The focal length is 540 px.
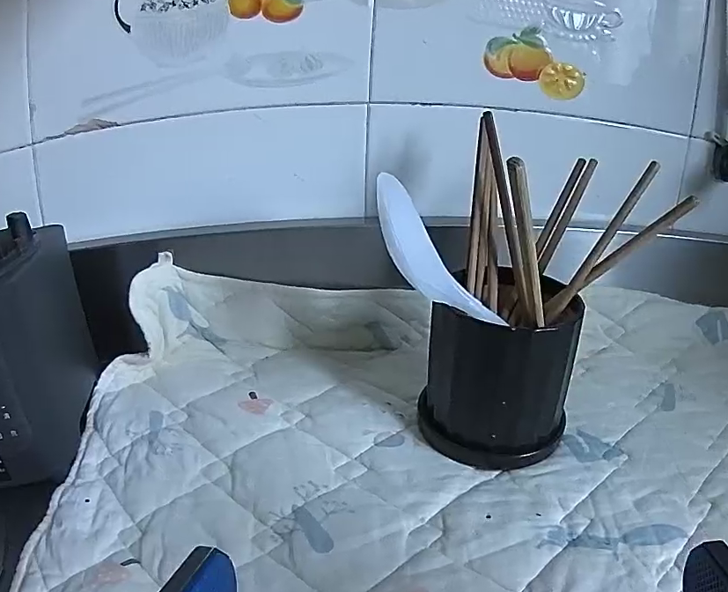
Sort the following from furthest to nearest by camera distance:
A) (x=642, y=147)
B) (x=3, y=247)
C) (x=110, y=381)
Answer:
1. (x=642, y=147)
2. (x=110, y=381)
3. (x=3, y=247)

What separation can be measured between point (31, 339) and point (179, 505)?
15.5 cm

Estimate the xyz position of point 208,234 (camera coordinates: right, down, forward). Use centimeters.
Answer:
(-13.9, -5.7, 46.9)

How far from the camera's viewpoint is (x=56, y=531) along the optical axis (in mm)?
292

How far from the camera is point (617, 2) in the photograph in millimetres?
417

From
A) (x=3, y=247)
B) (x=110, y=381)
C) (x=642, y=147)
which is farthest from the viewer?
(x=642, y=147)

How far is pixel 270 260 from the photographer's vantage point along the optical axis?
48.1cm

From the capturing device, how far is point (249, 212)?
0.491 m

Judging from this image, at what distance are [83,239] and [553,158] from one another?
0.458 metres

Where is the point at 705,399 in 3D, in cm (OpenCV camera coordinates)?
(30.5, 8.5, 40.9)

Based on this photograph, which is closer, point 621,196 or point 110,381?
point 110,381

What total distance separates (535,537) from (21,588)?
0.326 m

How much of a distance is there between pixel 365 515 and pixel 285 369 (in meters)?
0.179

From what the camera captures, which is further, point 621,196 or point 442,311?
point 621,196

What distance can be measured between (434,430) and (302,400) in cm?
11.4

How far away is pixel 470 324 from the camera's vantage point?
1.054ft

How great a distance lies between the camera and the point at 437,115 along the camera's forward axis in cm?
46.4

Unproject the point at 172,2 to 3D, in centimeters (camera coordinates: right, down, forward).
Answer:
(-17.5, -26.0, 40.4)

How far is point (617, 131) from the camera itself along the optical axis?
472 mm

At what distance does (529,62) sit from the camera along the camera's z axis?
44.4 centimetres

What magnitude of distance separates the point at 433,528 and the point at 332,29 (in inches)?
15.60

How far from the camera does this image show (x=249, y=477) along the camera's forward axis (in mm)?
344

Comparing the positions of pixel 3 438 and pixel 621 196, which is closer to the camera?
pixel 3 438
